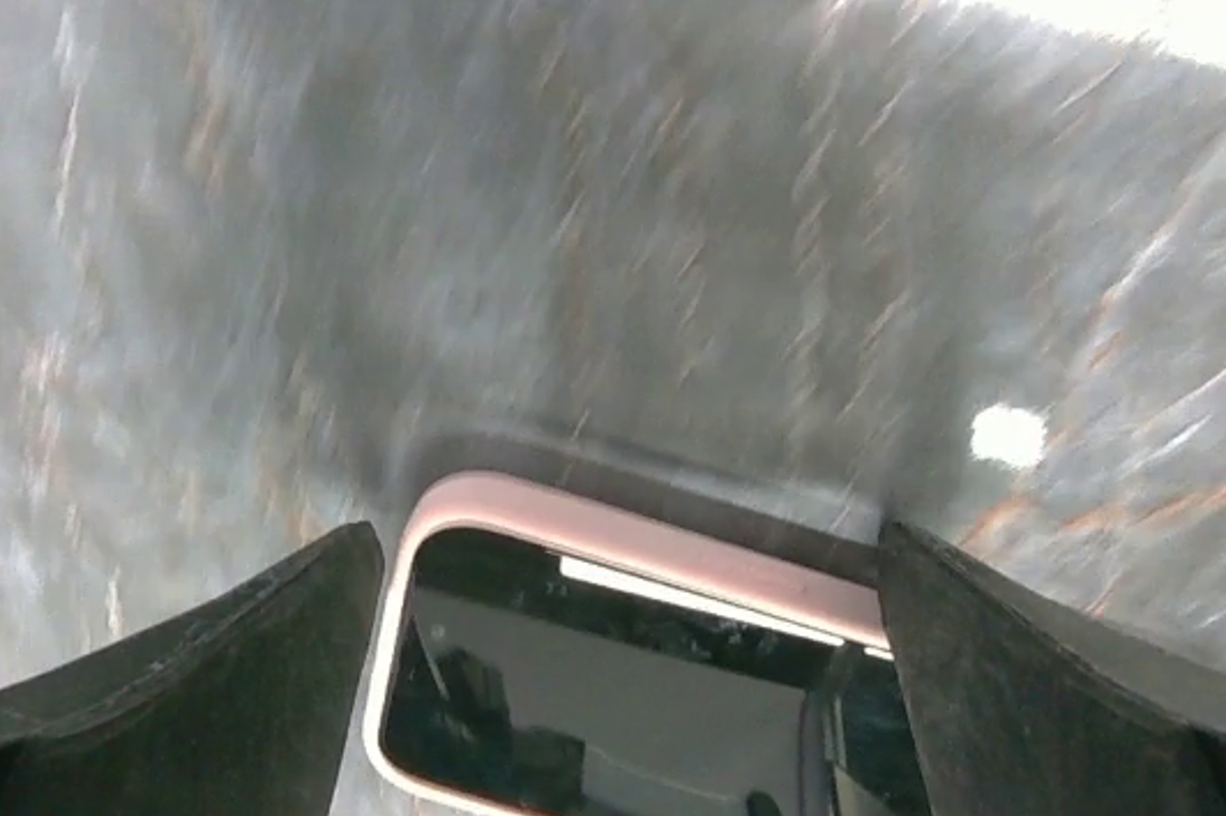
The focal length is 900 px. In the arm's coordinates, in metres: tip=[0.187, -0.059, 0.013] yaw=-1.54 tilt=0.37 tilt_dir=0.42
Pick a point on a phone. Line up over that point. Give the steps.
Phone: pixel (604, 678)
Spot straight below the gripper: (628, 542)
Error right in the image ≈ -0.004 m
Error up in the image ≈ -0.028 m
Image right, in the arm's axes = (cos(yaw), sin(yaw)) = (cos(-1.54), sin(-1.54)) = (0.031, -1.000)
Image up, in the arm's axes = (-sin(yaw), cos(yaw)) = (1.000, 0.031)
Move = error right × image right + error up × image up = -0.004 × (0.031, -1.000) + (-0.028) × (1.000, 0.031) = (-0.028, 0.003) m
New position = tip + move = (0.187, -0.059) + (-0.028, 0.003) = (0.159, -0.056) m
Length of the move = √((-0.028)² + 0.003²) = 0.028 m
Lined up before the move (within 0.02 m)? 0.028 ≥ 0.02, so no
